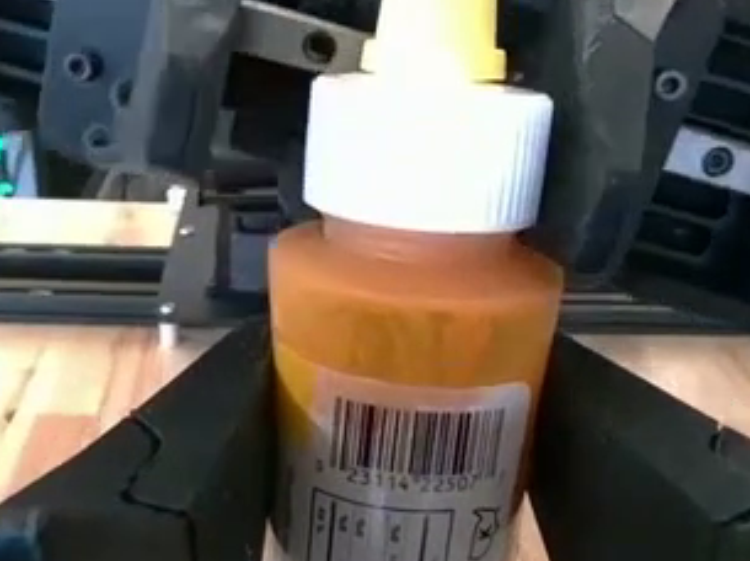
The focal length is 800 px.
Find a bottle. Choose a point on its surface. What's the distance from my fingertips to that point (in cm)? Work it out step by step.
Where the fingertips would meet: pixel (416, 364), depth ≈ 11.0 cm
Bottle: pixel (416, 301), depth ≈ 8.1 cm
Forward = object depth − fingertip depth = 8.1 − 11.0 = -2.9 cm
Right of the fingertips ≈ -0.3 cm
Down from the fingertips ≈ -1.1 cm
Distance = √(forward² + right² + down²) = √((-2.9)² + (-0.3)² + (-1.1)²) = 3.1 cm
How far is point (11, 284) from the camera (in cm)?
54.0
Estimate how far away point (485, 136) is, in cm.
8.2
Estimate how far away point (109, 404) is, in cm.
46.2
